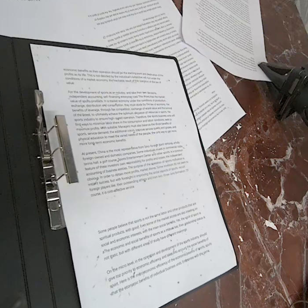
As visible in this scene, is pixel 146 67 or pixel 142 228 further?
pixel 146 67

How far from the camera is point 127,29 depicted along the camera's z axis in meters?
0.430

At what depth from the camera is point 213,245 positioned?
38.8cm

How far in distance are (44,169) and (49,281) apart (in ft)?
0.318

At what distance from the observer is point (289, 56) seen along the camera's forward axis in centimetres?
67.6

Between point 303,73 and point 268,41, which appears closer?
point 303,73

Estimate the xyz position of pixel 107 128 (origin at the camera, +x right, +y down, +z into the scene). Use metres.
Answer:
(-0.053, -0.029, 0.359)

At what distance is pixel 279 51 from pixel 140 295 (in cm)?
58.2

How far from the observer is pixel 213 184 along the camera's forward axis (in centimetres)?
42.0

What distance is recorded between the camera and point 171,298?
33.7 centimetres

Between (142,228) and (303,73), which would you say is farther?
(303,73)

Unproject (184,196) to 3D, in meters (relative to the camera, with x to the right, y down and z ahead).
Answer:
(0.041, 0.051, 0.387)

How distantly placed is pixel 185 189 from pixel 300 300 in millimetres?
248

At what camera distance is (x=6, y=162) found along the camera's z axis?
0.959 feet

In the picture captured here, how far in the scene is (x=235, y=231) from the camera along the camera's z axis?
0.418 meters

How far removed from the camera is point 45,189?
301mm

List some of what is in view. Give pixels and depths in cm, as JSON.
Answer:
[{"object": "metal clip", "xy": [63, 146], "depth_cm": 30.3}]

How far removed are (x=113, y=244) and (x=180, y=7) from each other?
15.56 inches
